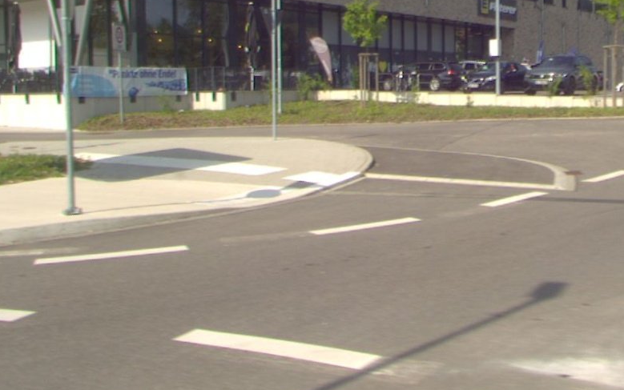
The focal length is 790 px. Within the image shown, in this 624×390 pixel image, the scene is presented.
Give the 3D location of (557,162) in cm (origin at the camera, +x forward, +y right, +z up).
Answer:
(1540, 495, 60)

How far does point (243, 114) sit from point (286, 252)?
2016cm

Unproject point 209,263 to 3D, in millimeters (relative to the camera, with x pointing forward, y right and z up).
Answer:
(7859, -957, -620)

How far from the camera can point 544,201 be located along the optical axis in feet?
36.4

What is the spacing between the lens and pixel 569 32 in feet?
198

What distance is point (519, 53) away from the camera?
54.5 meters

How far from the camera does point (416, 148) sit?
1850 centimetres

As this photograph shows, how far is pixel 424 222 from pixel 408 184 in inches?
139

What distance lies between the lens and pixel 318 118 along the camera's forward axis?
27.4 m

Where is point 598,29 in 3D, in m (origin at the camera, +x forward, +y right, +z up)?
(64.83, 24.86, 13.70)

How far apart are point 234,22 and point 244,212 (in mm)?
27800

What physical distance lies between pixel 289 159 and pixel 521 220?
719 cm

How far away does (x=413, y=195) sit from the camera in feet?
39.9

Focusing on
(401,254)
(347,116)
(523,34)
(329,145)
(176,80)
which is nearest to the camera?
(401,254)

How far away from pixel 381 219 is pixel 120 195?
4399mm

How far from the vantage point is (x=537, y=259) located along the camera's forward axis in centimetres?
744

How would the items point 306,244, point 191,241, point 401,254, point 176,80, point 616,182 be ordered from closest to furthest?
point 401,254, point 306,244, point 191,241, point 616,182, point 176,80

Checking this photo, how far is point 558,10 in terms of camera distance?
58.7 m

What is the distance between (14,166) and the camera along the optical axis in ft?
52.3

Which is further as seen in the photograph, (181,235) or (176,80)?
(176,80)

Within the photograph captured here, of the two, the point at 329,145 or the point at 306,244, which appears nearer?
the point at 306,244

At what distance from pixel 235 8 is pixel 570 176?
86.6 ft

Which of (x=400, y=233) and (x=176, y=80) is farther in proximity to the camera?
(x=176, y=80)
